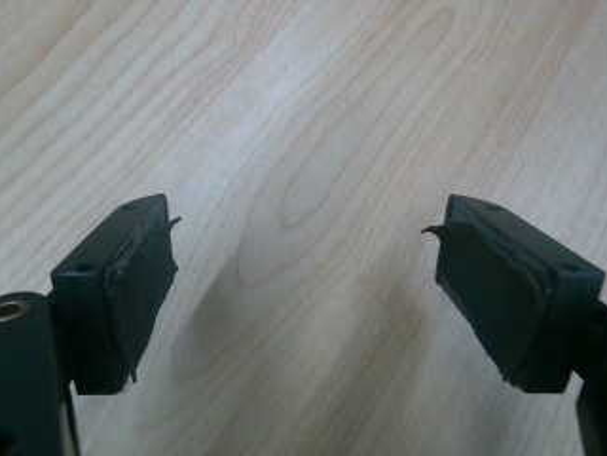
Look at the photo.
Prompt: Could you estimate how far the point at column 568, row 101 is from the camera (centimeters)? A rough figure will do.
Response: ~15 cm

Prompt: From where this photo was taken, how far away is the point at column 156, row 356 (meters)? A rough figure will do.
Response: ~0.12 m

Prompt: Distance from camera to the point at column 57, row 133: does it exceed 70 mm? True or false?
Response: true

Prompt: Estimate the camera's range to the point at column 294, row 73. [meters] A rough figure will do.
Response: ~0.15 m

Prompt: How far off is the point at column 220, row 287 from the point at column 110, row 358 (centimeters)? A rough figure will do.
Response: ~5 cm

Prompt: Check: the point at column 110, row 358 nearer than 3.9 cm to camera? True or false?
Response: false

